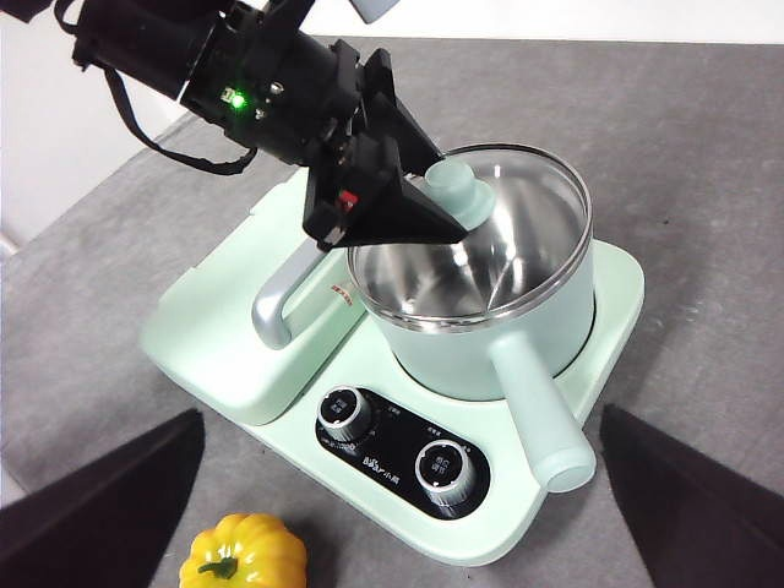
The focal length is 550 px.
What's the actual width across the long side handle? approximately 29 mm
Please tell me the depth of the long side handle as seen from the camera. approximately 287 mm
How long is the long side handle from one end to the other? approximately 87 mm
